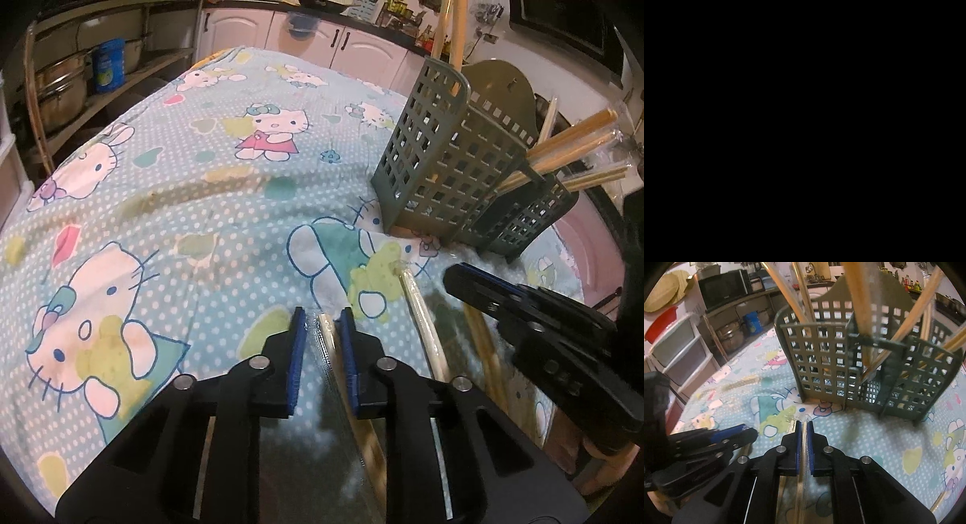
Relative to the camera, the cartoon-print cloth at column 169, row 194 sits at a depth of 14cm.
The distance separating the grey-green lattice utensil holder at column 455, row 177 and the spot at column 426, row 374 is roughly 12cm.
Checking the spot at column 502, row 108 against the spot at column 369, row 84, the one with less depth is the spot at column 502, row 108.
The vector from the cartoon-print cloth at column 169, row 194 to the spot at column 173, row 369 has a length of 11cm.
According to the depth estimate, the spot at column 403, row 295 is 15cm from the camera.
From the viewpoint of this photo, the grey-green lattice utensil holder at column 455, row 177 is 14cm away.
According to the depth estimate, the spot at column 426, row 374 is 12cm from the camera.
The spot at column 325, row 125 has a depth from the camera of 25cm.
